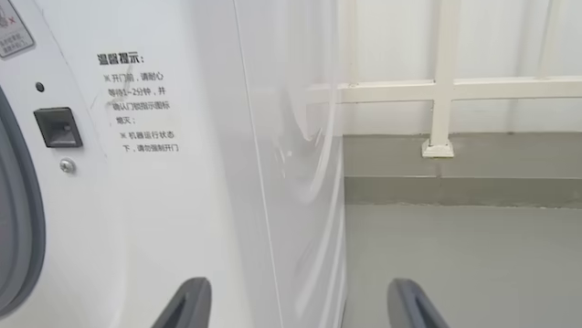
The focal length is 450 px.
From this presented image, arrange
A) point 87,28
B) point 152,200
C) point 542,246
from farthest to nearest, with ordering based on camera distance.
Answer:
point 542,246 > point 152,200 > point 87,28

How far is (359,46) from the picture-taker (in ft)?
3.254

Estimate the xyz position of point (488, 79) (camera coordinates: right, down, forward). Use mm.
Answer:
(404, -169, 948)

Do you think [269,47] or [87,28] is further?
[269,47]

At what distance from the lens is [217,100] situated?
204mm

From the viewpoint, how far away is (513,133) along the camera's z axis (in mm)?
1100

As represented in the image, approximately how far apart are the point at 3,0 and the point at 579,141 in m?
1.154

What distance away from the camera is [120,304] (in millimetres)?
262

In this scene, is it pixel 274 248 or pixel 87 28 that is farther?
pixel 274 248

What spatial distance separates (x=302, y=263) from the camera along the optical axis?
1.231ft

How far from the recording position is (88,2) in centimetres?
18.5

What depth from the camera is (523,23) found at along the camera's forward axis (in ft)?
3.059

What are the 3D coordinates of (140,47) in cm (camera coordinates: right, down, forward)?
(-6.2, -4.7, 18.8)

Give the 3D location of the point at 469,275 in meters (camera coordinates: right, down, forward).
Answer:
(0.309, 0.195, 0.762)

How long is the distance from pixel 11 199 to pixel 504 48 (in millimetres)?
960

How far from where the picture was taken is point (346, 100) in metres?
1.011

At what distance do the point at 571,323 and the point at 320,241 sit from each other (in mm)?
461

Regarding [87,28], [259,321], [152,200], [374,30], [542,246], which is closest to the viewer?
[87,28]

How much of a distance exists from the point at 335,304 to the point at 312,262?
20.0 centimetres

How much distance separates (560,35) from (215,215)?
3.145ft

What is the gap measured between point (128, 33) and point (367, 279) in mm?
668

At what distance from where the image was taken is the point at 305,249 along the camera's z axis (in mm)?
382

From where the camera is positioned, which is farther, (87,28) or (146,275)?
(146,275)
